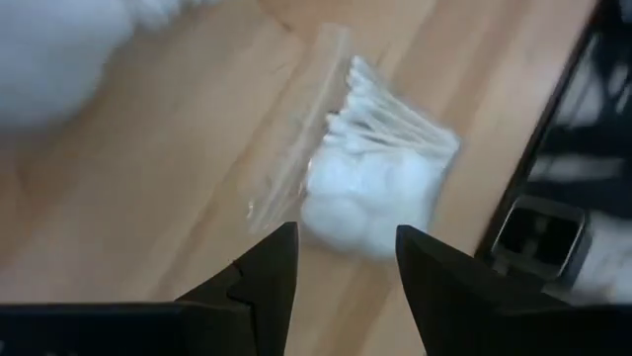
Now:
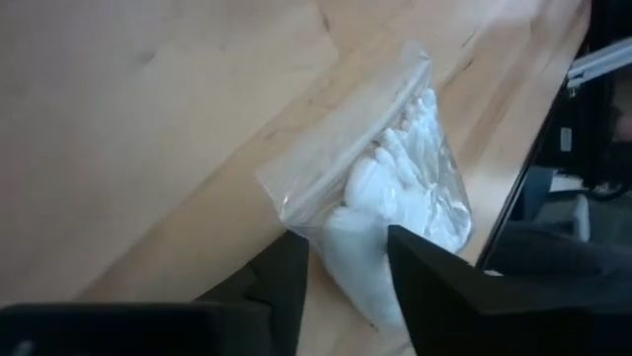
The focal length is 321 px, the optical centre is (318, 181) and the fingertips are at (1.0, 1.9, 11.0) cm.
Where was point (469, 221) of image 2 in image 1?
[453, 139]
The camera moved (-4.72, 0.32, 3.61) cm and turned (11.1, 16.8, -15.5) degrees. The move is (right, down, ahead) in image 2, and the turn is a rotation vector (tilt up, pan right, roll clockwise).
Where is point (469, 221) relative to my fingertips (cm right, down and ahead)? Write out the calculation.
In image 1: (453, 139)
Lens distortion: small
Corrected for the turn = (453, 139) rotated by (-11.1, -16.8, 15.5) degrees = (350, 225)
Parallax in x = 350 - 469 = -119 px
Pixels from centre = 350 - 318 = 32 px
Depth = (focal length · move right - pixels from centre · move ahead) / parallax = (321 · (-4.72) - 32 · 3.61) / (-119) = (-1515.12 - 115.52) / (-119) = -1630.64 / (-119) = 13.7 cm
Right of the camera = (x - centre x) · depth / focal length = (469 - 318) · 13.7 / 321 = 6.4 cm
Down from the camera = (y - centre y) · depth / focal length = (221 - 181) · 13.7 / 321 = 1.7 cm
Offset = (right, down, depth) - fingertips = (6.4, 1.7, 13.7) - (1.0, 1.9, 11.0) = (5.4, -0.2, 2.7) cm
Between the fingers? no
